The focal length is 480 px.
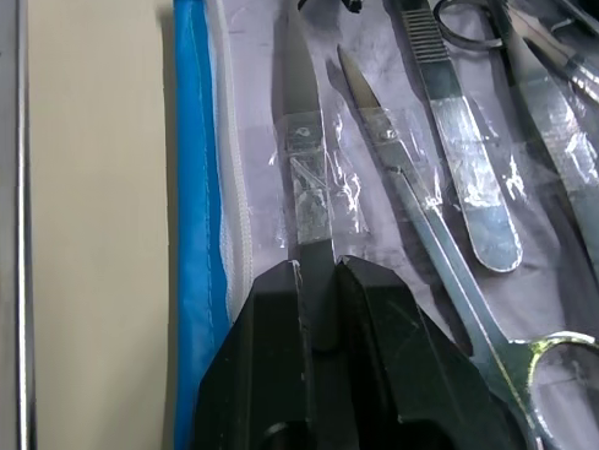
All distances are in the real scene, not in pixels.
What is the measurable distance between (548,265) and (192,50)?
10.6cm

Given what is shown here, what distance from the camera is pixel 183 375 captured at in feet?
0.310

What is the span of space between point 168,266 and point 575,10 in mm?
140

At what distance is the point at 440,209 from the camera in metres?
0.114

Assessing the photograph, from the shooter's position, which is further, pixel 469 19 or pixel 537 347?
pixel 469 19

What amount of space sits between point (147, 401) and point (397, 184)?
2.91 inches

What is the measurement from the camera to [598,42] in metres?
0.144

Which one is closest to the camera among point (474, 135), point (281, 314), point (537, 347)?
point (281, 314)

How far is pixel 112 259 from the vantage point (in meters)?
0.115

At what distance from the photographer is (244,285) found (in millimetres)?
99

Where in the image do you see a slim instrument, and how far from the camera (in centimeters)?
[297,115], 12.5 centimeters

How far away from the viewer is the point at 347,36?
0.142 m

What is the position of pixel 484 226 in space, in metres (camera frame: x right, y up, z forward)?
(0.042, 0.000, 0.112)

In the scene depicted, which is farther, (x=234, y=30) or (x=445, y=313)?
(x=234, y=30)

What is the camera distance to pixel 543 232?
11.3 centimetres

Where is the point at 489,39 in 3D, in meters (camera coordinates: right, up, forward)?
(0.055, 0.054, 0.143)

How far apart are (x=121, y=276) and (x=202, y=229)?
2.3 cm

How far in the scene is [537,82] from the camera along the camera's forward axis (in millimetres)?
134
